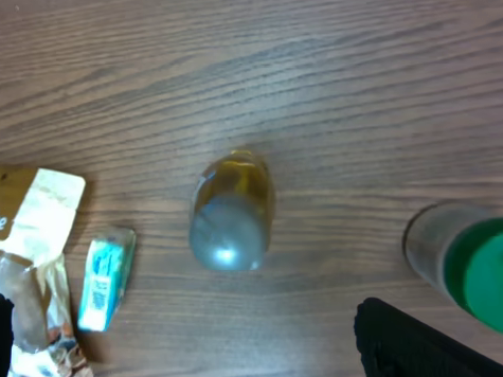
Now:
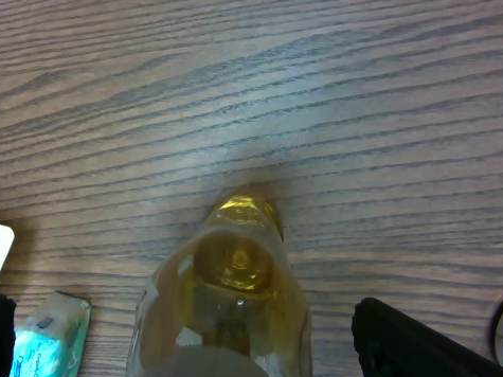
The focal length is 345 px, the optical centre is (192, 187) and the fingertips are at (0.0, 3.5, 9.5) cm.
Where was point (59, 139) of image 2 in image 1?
[111, 116]
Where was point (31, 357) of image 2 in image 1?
[105, 257]
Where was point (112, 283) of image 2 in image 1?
[151, 217]
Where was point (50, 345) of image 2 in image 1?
[117, 250]
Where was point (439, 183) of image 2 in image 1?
[373, 142]
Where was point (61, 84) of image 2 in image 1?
[112, 76]
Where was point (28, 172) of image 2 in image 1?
[88, 140]
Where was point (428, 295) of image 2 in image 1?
[365, 217]
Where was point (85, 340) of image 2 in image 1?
[132, 258]
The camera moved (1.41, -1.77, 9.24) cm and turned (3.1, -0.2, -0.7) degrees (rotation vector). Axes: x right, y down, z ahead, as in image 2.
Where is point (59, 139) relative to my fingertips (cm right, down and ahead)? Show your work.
Match in image 1: (111, 116)
Lens distortion: small
With the camera's turn undone = (111, 116) rotated by (-3.1, 0.2, 0.7) degrees = (114, 134)
Shift in x = 114 - 59 = 55 px
Pixels from centre = 114 - 192 = -78 px
Depth = (focal length * move right - pixels from centre * move ahead) / shift = (345 * 1.41 - (-78) * 9.24) / 55 = (486.45 - (-720.72)) / 55 = 1207.17 / 55 = 21.9 cm
Right of the camera = (x - centre x) * depth / focal length = (59 - 192) * 21.9 / 345 = -8.4 cm
Down from the camera = (y - centre y) * depth / focal length = (139 - 187) * 21.9 / 345 = -3.0 cm
From the fingertips = (right, down, depth) - fingertips = (-8.4, -3.0, 21.9) - (0.0, 3.5, 9.5) = (-8.4, -6.5, 12.4) cm
Would closing now pinch that exact spot? no
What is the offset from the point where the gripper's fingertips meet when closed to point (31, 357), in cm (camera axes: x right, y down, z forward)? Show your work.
Match in image 1: (105, 257)
Lens distortion: small
With the camera's turn undone = (105, 257) rotated by (-3.1, 0.2, 0.7) degrees = (104, 276)
Shift in y = 276 - 357 = -81 px
Pixels from centre = 276 - 187 = 89 px
Depth = (focal length * move down - pixels from centre * move ahead) / shift = (345 * (-1.77) - 89 * 9.24) / (-81) = (-610.65 - 822.36) / (-81) = -1433.01 / (-81) = 17.7 cm
Right of the camera: about -8.4 cm
Down from the camera: about 8.8 cm
From the fingertips = (right, down, depth) - fingertips = (-8.4, 8.8, 17.7) - (0.0, 3.5, 9.5) = (-8.4, 5.3, 8.2) cm
Would closing now pinch that exact spot? no
